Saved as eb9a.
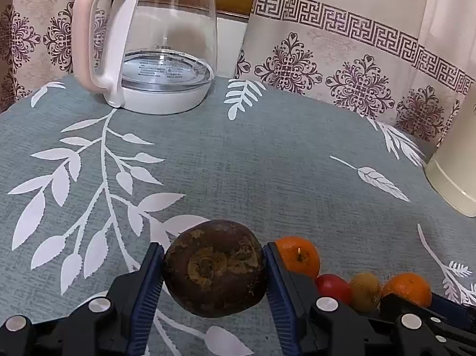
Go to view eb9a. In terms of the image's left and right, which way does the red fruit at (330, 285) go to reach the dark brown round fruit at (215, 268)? left
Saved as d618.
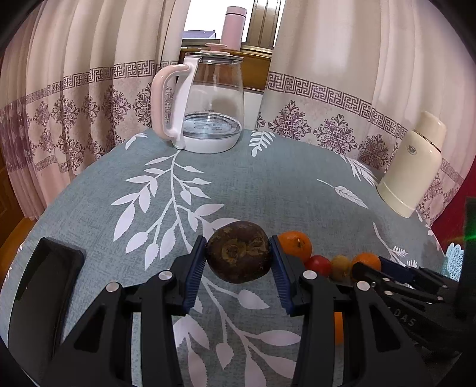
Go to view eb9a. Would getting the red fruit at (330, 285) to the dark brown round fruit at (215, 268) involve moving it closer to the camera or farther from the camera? closer
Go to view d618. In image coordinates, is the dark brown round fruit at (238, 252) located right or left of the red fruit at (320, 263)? left
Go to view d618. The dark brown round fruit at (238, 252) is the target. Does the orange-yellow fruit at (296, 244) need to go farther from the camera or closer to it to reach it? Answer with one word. closer
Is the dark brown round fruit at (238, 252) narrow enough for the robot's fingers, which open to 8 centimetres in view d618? yes
